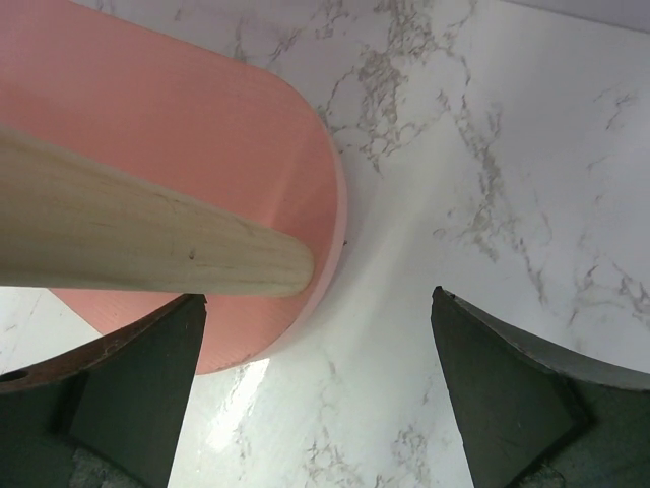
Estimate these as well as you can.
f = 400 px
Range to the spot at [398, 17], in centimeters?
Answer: approx. 22.7cm
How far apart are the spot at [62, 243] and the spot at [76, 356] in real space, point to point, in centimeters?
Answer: approx. 2.9cm
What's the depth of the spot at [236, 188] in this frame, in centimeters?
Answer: approx. 20.7cm
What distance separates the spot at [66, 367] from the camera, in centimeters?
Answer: approx. 8.0cm
